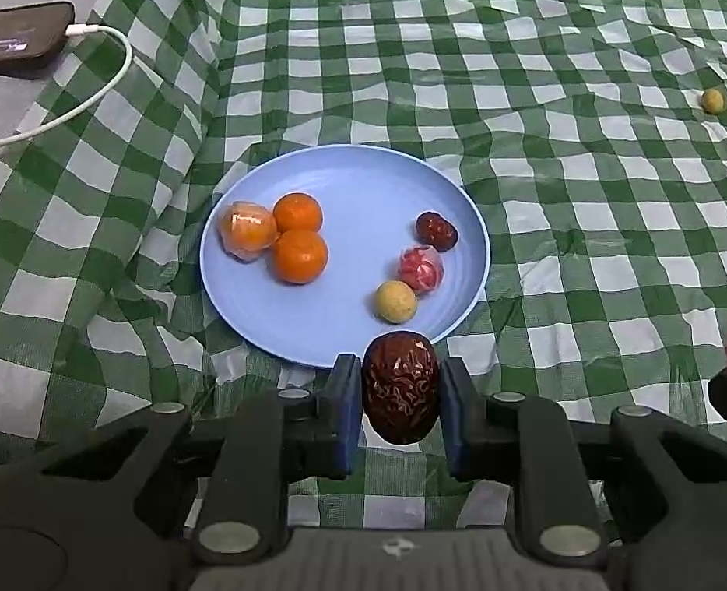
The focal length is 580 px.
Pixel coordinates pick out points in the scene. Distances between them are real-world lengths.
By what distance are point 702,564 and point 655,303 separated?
384 millimetres

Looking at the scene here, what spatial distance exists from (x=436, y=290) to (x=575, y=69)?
0.34 m

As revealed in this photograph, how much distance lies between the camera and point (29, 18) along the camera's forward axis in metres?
0.33

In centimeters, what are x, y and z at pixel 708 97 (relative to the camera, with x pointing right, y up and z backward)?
(37.4, 20.7, -52.3)

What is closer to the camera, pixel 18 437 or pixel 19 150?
pixel 18 437

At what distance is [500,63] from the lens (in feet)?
1.86

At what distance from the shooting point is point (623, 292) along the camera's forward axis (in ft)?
1.31

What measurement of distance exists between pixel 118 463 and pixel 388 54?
564mm

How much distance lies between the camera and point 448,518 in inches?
11.99

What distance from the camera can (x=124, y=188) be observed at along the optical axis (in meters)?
0.35

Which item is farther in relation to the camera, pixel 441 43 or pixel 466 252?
pixel 441 43

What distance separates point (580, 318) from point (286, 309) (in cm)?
20.4

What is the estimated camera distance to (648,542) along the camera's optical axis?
5.7 centimetres

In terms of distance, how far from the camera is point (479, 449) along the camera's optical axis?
9.8cm

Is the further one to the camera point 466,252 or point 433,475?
point 466,252

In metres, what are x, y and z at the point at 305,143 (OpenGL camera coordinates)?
(-0.050, 0.128, -0.481)

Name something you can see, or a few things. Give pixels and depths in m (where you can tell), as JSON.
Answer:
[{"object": "wrinkled dark red date", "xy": [402, 385], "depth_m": 0.143}, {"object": "wrapped red fruit", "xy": [421, 270], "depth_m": 0.383}, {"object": "yellow ball-shaped fruit", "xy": [395, 301], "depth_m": 0.374}, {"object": "small dark date", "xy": [437, 231], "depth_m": 0.412}, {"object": "white cable", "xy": [33, 133]}, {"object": "small yellow-green fruit", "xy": [714, 100], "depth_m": 0.519}]

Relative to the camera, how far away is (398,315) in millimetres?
376
